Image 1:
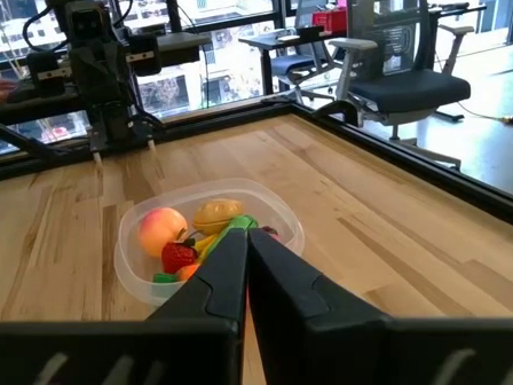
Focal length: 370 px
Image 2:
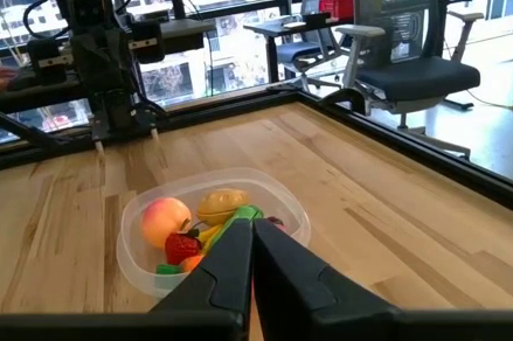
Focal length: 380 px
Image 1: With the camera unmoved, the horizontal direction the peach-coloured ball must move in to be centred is right.
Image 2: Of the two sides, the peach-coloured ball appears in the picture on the left.
